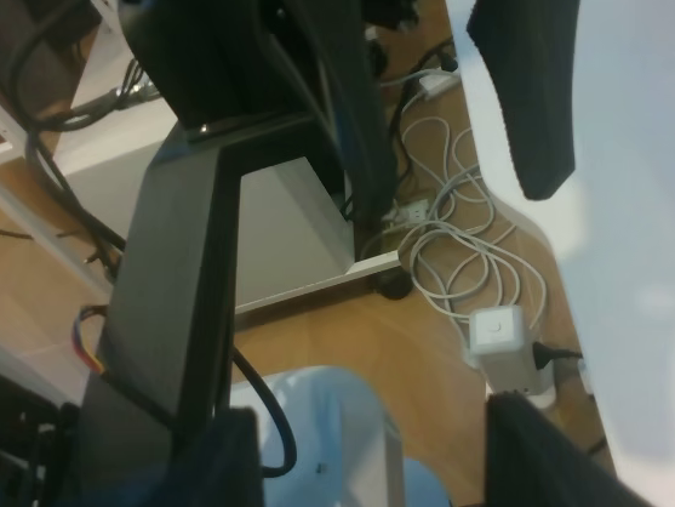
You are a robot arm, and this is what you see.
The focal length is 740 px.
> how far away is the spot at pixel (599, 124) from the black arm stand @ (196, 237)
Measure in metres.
about 0.234 metres
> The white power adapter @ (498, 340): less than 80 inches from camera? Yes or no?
yes
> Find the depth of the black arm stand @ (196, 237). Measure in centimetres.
about 43.7 centimetres
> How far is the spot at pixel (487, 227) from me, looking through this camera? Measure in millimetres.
about 1466 millimetres
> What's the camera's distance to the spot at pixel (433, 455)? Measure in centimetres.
about 118.4 centimetres
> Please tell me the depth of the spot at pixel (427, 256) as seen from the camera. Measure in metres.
about 1.469 metres
